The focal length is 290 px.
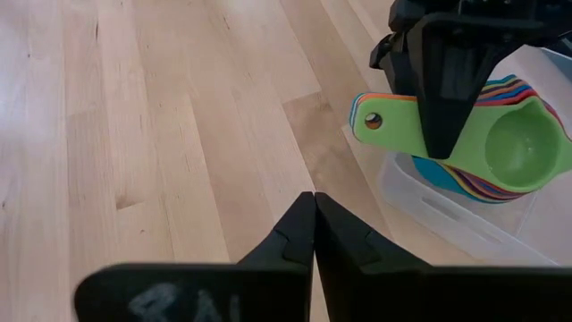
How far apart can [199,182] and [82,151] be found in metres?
0.14

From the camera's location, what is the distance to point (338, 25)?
0.35 m

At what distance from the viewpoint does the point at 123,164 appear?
295 millimetres

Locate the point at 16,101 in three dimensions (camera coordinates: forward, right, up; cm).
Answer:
(33.5, -31.2, 6.9)

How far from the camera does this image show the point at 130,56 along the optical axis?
1.156 feet

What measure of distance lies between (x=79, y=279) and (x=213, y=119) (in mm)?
189

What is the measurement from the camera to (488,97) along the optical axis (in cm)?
16.8

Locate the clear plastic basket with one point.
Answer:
(447, 210)

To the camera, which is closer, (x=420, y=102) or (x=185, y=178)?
(x=420, y=102)

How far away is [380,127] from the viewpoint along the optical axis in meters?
0.18

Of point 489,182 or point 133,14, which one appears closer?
point 489,182

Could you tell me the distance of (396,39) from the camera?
206mm

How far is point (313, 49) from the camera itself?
34.0 cm

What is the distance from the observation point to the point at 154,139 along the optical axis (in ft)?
1.00

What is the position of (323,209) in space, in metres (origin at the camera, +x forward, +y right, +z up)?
(0.089, 0.012, -0.015)

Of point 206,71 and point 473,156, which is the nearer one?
point 473,156

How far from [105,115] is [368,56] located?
0.30 m

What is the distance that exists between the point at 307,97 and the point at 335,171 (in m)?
0.09
